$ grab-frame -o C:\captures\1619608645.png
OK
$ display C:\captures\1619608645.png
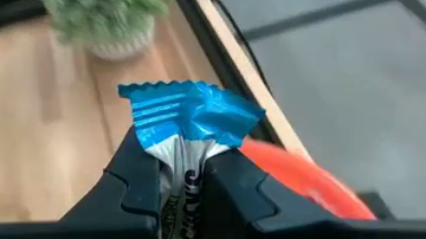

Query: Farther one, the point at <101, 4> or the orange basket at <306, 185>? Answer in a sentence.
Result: The point at <101, 4> is farther.
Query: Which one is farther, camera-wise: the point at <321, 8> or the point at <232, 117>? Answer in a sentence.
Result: The point at <321, 8> is more distant.
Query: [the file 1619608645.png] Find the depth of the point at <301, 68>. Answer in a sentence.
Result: It's about 61.5 in away.
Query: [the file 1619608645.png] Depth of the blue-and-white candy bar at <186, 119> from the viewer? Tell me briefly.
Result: Roughly 3.6 in from the viewpoint.
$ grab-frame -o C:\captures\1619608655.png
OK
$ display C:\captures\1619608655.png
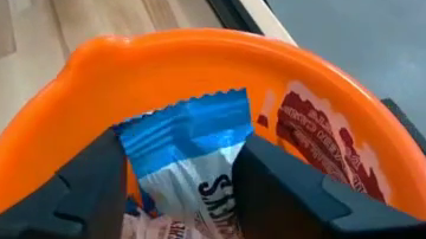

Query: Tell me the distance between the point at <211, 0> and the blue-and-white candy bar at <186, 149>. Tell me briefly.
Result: ~10.3 in
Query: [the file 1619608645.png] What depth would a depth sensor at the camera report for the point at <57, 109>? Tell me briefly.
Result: Approximately 16.9 in.
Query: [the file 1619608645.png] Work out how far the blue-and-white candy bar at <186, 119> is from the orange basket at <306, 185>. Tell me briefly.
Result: Around 6.1 in, point to point.
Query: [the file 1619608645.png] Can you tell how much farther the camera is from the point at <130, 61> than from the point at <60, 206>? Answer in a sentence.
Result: The point at <130, 61> sits 4.2 in further back.
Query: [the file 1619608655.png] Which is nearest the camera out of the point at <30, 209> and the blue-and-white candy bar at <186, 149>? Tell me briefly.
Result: the point at <30, 209>
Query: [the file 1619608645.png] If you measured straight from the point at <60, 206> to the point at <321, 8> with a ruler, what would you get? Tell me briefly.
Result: 64.7 in or so.
